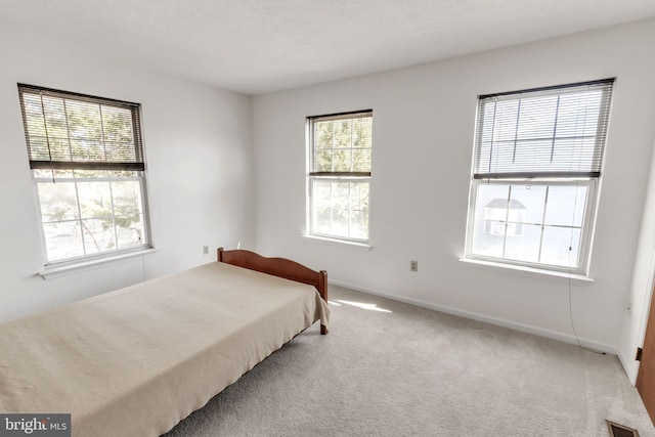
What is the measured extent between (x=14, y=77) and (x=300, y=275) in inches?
105

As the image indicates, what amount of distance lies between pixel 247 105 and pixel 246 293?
2.78m

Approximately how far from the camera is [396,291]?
323 cm

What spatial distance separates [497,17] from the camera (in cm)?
199

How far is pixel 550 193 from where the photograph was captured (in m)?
2.42

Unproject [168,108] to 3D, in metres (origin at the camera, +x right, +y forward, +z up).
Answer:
(-1.72, 3.17, 1.18)

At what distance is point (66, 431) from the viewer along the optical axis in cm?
107

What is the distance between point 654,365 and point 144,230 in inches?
165

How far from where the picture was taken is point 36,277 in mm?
2449

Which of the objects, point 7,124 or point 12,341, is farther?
point 7,124

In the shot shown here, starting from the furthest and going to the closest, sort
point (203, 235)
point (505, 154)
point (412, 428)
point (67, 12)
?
point (203, 235) > point (505, 154) > point (67, 12) > point (412, 428)

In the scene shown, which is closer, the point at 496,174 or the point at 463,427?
the point at 463,427

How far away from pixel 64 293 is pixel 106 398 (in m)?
2.02

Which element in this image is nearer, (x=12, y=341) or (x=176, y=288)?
(x=12, y=341)

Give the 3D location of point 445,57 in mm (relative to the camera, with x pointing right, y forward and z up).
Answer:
(1067, 2650, 1451)

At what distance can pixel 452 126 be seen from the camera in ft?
8.87

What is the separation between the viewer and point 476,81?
257 cm

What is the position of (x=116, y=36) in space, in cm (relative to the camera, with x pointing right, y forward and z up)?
(-161, 224, 139)

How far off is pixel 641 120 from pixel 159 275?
4.44 m

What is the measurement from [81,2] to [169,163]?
1.61 m

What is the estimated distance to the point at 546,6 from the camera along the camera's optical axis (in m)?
1.85

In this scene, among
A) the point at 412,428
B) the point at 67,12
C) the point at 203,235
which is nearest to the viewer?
the point at 412,428

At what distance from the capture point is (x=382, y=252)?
10.7 feet
